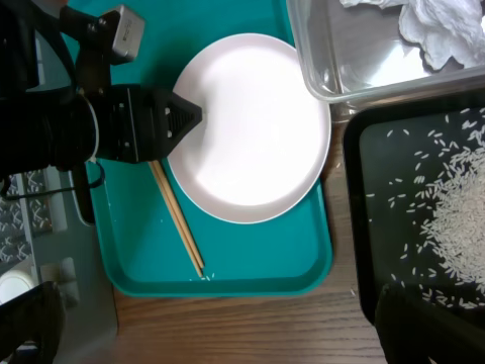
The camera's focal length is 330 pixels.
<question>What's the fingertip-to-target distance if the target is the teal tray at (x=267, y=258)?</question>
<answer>Approximately 10.5 in.</answer>
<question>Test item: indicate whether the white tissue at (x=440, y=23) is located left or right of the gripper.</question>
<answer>Right, that's it.</answer>
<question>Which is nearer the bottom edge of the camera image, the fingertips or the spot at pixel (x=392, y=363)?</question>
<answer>The spot at pixel (x=392, y=363) is nearer the bottom of the camera image than the fingertips.</answer>
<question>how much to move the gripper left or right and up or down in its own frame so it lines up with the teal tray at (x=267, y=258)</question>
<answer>Shift 2.0 in right and 5.9 in down.</answer>
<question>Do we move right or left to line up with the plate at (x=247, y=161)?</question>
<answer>That's right.</answer>
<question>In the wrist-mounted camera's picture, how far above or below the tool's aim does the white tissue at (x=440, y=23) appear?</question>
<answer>About 3.0 in up.</answer>
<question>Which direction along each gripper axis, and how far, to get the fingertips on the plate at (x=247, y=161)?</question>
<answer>Shift 1.1 in right, 2.2 in down and 10.1 in forward.</answer>
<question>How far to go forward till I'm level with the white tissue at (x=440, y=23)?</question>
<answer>The white tissue at (x=440, y=23): 7.3 in.</answer>
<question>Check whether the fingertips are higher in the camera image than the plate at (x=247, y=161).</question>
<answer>No.</answer>
